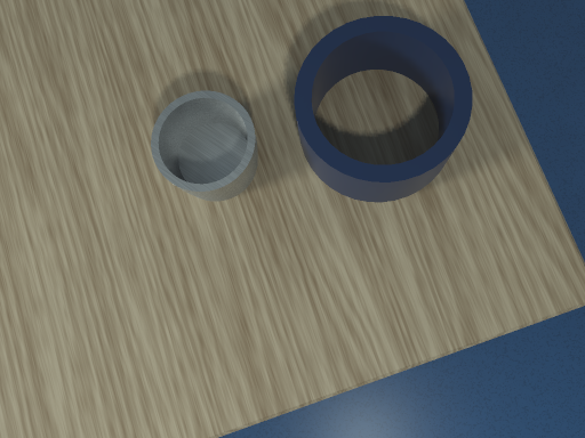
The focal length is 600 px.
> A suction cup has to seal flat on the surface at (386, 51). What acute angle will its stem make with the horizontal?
0 deg
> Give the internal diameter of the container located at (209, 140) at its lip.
5.0 cm
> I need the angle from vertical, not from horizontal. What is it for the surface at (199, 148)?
90 deg
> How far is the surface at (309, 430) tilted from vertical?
90 deg
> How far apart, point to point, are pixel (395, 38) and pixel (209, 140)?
12.4 cm
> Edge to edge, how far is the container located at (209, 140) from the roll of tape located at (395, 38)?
2.4 cm
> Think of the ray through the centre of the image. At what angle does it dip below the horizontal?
78 deg
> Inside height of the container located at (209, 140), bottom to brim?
3.3 cm
